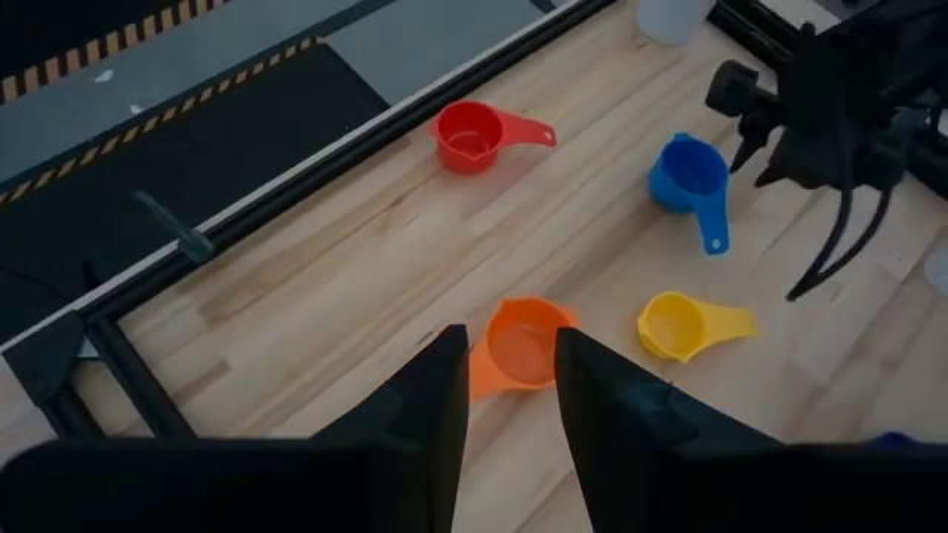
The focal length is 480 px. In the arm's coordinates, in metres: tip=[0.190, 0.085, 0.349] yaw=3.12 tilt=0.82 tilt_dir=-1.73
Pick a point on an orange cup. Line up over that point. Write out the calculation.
Orange cup: pixel (514, 348)
Spot straight below the gripper: (432, 470)
Offset right in the picture ≈ 0.075 m
Offset up in the picture ≈ 0.112 m
Picture right, in the arm's axes = (cos(yaw), sin(yaw)) = (cos(3.12), sin(3.12)) = (-1.000, 0.022)
Picture up, in the arm's axes = (-sin(yaw), cos(yaw)) = (-0.022, -1.000)
Move = offset right · picture right + offset up · picture up = 0.075 · (-1.000, 0.022) + 0.112 · (-0.022, -1.000) = (-0.077, -0.110) m
Goal = tip + move = (0.190, 0.085) + (-0.077, -0.110) = (0.113, -0.025) m
Length of the move = √((-0.077)² + (-0.110)²) = 0.134 m
Lined up before the move (within 0.02 m)? 0.134 ≥ 0.02, so no
